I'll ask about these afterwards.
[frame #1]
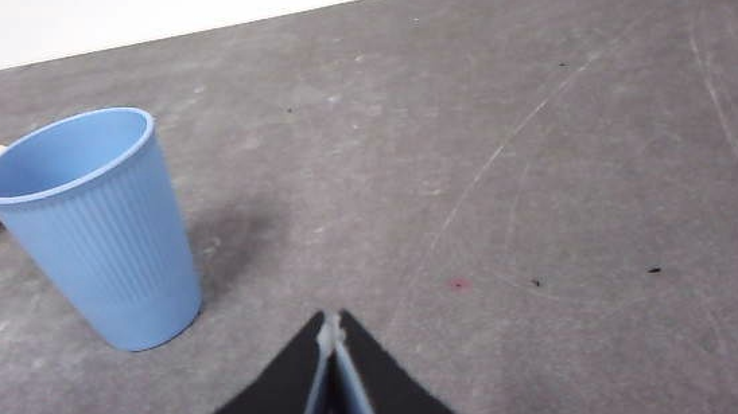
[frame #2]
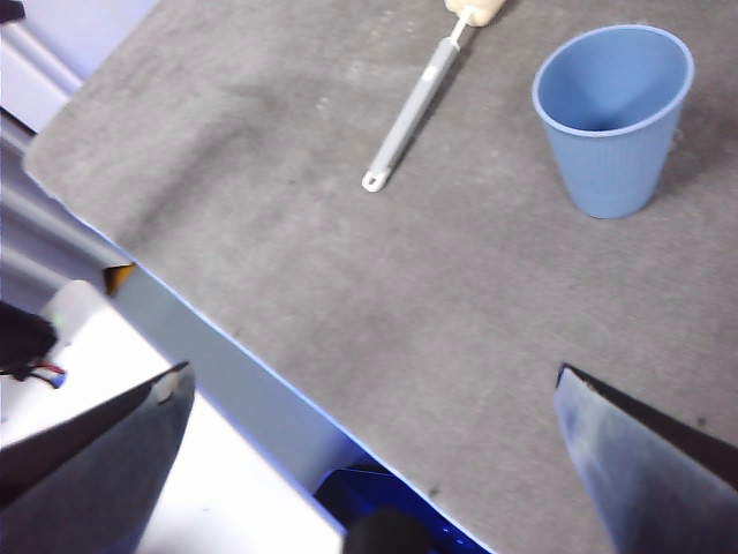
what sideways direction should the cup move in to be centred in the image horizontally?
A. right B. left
B.
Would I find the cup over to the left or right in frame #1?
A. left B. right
A.
